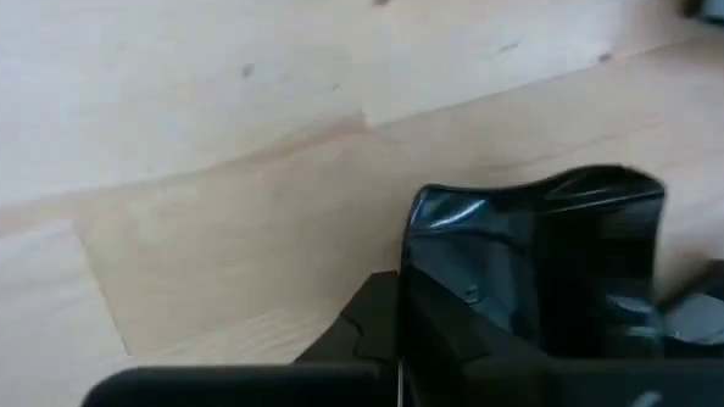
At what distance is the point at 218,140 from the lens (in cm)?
12.0

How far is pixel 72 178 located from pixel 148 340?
53 millimetres

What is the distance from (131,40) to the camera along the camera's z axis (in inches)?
4.43

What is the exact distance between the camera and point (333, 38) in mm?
126

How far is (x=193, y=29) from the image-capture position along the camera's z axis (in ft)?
0.381

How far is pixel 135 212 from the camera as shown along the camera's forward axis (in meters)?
0.116

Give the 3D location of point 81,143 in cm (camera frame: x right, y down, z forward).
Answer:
(-8.1, -1.7, 11.1)

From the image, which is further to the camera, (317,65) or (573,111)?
(573,111)

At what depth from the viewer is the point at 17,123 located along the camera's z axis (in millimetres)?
107

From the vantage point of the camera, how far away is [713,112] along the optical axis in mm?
167

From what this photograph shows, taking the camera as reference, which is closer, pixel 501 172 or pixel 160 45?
pixel 160 45

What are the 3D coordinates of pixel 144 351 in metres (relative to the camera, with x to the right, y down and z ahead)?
(-0.068, 0.046, 0.120)

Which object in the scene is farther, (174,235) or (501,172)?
(501,172)

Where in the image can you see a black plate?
[535,266]

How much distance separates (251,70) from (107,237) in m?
0.066

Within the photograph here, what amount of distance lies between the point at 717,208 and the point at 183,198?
0.703 ft

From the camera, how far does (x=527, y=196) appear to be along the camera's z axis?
135mm

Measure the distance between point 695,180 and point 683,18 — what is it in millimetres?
66
